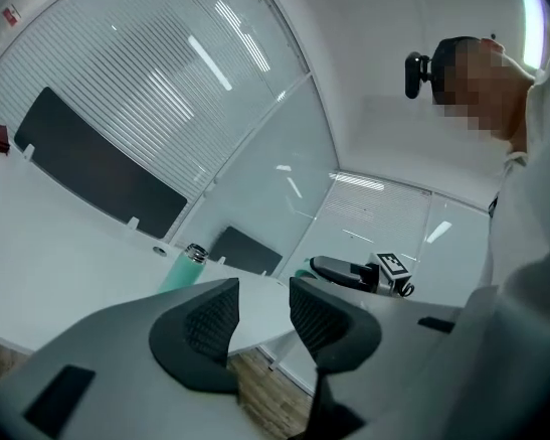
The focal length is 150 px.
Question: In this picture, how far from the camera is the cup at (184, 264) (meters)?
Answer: 0.29 m

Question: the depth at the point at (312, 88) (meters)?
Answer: 1.02 m

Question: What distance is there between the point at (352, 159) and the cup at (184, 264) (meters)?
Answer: 2.17 m

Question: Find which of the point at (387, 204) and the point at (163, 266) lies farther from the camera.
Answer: The point at (387, 204)

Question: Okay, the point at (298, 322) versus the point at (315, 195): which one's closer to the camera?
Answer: The point at (298, 322)

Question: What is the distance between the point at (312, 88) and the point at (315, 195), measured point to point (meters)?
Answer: 1.07 m

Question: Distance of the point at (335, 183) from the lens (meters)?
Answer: 1.87 m

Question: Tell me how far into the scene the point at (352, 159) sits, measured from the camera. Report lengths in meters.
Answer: 1.83 m

